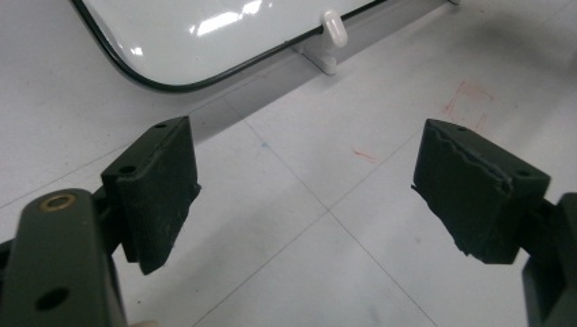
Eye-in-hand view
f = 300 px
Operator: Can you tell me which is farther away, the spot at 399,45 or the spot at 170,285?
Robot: Farther: the spot at 399,45
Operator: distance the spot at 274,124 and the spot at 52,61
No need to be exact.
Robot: I'd say 139 mm.
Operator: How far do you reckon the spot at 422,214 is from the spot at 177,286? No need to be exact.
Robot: Just about 125 mm.
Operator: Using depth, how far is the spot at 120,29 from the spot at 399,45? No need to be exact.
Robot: Somewhere around 194 mm.
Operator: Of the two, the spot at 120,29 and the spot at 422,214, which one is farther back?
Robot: The spot at 422,214 is deeper.
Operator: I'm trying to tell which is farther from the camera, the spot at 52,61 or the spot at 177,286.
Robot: I think the spot at 52,61.
